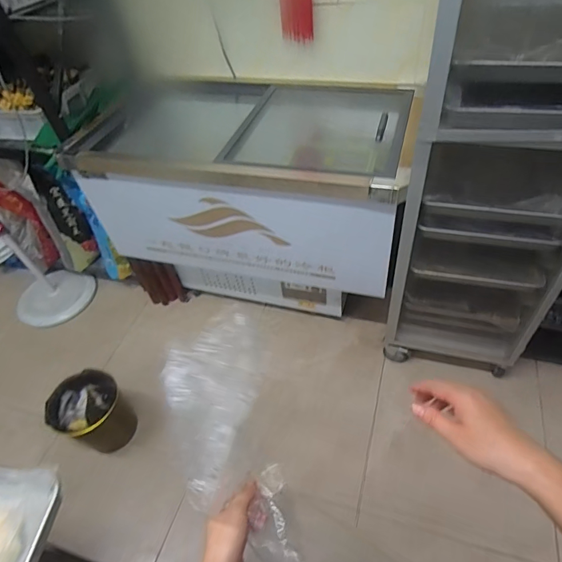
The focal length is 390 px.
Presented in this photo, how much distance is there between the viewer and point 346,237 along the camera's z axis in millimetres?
1280

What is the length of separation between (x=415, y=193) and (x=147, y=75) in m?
1.21

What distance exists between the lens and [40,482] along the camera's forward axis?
59.2 centimetres

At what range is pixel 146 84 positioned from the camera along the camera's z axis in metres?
1.60

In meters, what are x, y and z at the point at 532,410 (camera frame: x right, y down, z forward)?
(0.938, 0.482, 1.417)

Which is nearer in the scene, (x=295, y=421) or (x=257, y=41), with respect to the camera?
(x=295, y=421)

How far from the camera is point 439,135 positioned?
2.834ft

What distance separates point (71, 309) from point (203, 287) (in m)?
0.70

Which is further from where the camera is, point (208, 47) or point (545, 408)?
point (208, 47)

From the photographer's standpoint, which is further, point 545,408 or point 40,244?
point 40,244

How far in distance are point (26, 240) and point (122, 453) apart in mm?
1255

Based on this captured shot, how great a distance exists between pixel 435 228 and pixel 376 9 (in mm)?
823

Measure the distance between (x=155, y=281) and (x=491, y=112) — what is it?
1.55 meters

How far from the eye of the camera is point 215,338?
0.44 meters

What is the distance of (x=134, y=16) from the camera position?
151.2 cm

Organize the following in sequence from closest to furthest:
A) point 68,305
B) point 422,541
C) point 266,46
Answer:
point 422,541 < point 266,46 < point 68,305

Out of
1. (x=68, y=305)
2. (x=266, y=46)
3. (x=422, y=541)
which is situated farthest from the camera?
(x=68, y=305)

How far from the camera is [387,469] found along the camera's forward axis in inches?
52.04

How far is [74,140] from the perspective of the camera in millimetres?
1474

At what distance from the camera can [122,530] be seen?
1.44 meters

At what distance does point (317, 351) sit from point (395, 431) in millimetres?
429

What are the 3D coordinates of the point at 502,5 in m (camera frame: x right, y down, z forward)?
(0.598, -0.741, 1.037)

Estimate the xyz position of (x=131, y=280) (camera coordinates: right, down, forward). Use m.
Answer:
(-0.771, -0.002, 2.085)
